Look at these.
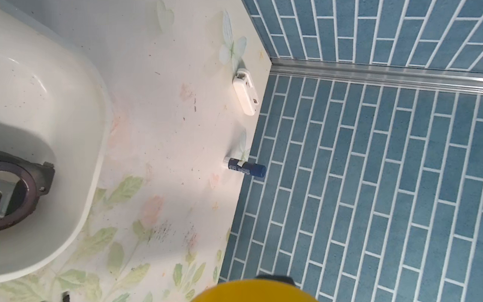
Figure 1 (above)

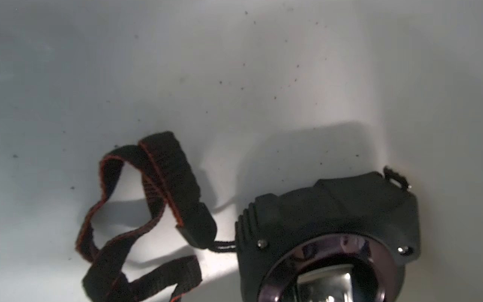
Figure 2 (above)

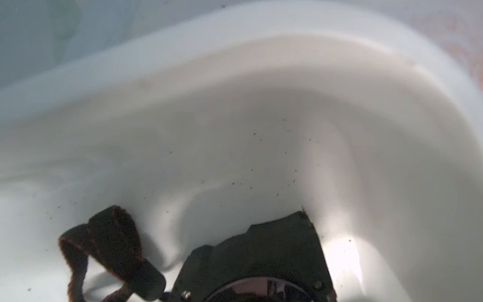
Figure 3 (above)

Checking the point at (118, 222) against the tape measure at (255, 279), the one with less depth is the tape measure at (255, 279).
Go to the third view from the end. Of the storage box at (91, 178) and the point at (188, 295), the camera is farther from the point at (188, 295).
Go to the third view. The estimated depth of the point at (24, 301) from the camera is 12 centimeters.
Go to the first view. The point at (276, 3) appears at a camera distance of 54 centimeters.
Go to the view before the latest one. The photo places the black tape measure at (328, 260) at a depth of 8 centimeters.
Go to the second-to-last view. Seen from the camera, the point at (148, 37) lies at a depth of 9 centimeters.
